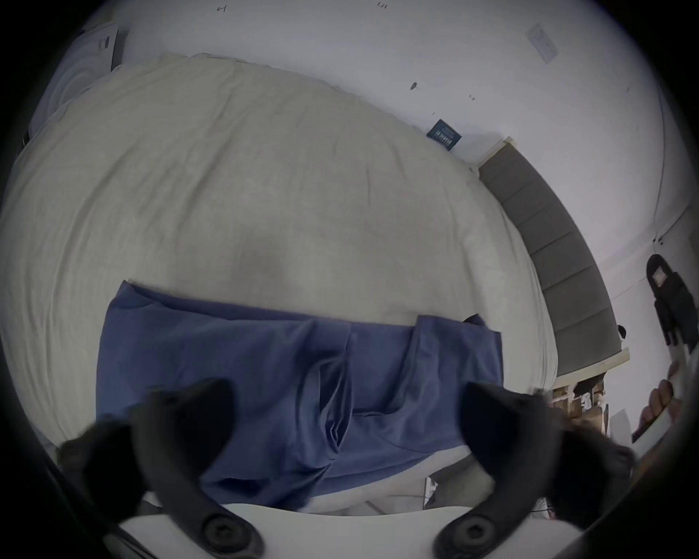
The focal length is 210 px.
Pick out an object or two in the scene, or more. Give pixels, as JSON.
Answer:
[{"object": "cloth", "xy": [287, 377]}]

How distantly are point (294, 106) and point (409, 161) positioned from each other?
0.299 meters

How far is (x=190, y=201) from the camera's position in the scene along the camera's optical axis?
6.25 inches

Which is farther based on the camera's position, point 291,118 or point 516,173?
point 516,173

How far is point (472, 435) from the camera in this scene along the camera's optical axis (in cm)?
6.1

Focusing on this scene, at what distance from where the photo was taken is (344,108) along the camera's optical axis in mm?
451

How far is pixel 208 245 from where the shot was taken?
156 millimetres

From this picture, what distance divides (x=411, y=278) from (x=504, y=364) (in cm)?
29.4

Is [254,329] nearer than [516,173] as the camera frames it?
Yes

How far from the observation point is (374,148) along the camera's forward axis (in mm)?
385

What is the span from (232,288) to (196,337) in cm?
5.1

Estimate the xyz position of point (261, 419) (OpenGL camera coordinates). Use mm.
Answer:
(-65, -101, -120)

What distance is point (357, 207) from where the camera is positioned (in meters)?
0.272

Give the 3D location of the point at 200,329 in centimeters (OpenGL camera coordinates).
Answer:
(-11.0, -3.6, -12.4)

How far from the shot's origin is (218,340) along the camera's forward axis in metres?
0.129

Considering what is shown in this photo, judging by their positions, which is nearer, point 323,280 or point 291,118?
point 323,280

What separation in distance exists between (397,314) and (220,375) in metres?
0.191

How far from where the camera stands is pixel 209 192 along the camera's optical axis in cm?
17.3
